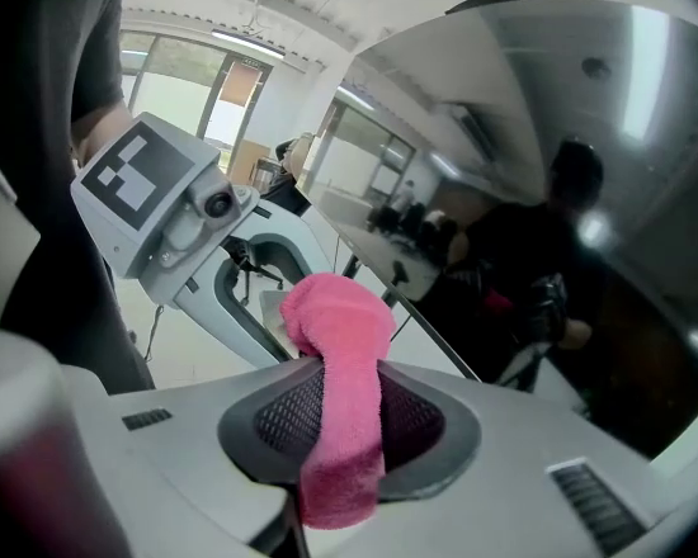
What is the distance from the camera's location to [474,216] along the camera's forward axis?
0.224 meters

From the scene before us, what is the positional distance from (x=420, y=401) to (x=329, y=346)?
0.053 meters

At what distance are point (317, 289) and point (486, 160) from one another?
0.937 ft

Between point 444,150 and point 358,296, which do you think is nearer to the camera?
point 358,296

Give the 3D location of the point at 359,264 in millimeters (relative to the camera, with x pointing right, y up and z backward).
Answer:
(40, 54, -709)

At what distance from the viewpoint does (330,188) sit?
55.1 cm

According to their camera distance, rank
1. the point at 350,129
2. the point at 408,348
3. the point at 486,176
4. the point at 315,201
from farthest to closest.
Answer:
the point at 408,348 → the point at 315,201 → the point at 350,129 → the point at 486,176

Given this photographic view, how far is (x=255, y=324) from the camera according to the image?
125mm

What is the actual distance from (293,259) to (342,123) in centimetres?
65.1

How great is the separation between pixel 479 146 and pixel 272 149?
3.969m

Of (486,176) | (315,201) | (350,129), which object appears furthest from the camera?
(315,201)

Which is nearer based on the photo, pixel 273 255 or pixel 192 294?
pixel 192 294

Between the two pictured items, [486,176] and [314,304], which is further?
[486,176]

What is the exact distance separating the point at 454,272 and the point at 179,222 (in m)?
0.294

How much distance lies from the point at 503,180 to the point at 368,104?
1.553ft

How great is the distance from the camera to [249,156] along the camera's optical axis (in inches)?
115.61

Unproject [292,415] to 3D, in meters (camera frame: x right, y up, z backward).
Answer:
(-0.024, -0.059, -0.072)

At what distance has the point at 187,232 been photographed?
0.093 metres

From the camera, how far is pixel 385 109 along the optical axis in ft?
1.220

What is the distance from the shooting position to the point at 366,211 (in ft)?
1.339

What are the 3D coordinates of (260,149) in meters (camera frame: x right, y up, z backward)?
(-1.668, 2.382, -2.929)

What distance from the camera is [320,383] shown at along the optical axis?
91mm

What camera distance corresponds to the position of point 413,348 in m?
0.903
